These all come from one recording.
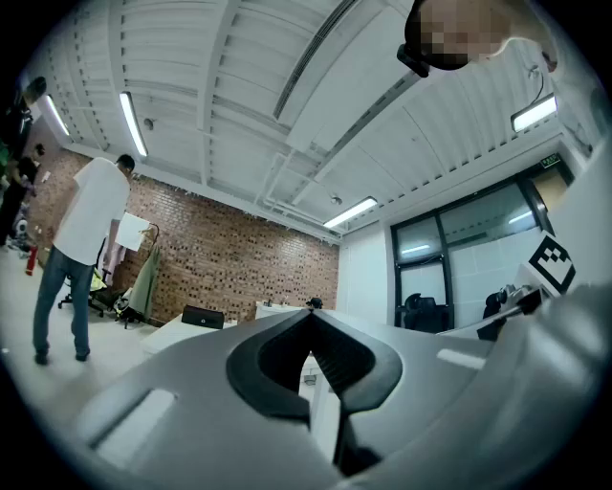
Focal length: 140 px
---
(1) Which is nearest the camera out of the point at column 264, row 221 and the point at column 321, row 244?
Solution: That's the point at column 264, row 221.
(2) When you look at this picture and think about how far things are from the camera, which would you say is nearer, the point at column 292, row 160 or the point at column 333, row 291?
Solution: That would be the point at column 292, row 160.
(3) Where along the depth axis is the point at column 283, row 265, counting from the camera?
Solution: Around 285 cm.
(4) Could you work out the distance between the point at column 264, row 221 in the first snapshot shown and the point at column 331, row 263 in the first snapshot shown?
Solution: Straight line: 185 cm.
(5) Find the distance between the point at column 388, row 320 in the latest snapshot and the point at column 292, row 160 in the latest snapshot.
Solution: Roughly 303 cm in a straight line.
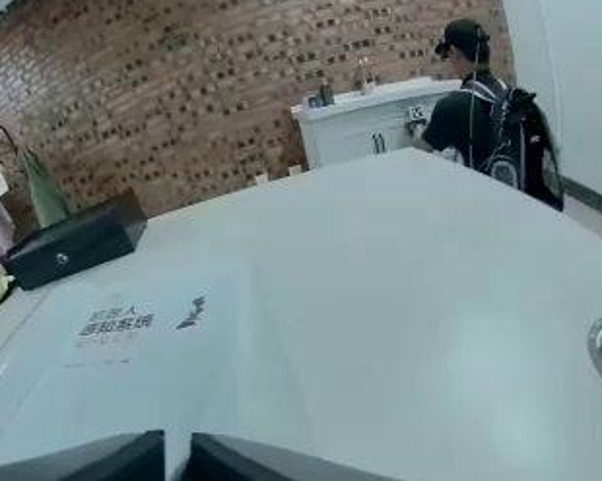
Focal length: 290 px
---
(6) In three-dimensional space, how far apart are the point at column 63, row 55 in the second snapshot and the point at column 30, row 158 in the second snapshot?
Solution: I'd say 81 cm.
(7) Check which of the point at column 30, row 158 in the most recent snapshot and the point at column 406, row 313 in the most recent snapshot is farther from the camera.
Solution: The point at column 30, row 158 in the most recent snapshot, by depth.
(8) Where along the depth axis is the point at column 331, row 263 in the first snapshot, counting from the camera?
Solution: Close to 347 cm.
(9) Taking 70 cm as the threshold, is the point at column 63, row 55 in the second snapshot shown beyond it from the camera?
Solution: Yep.
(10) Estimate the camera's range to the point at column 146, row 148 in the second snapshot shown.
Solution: Maybe 189 cm.
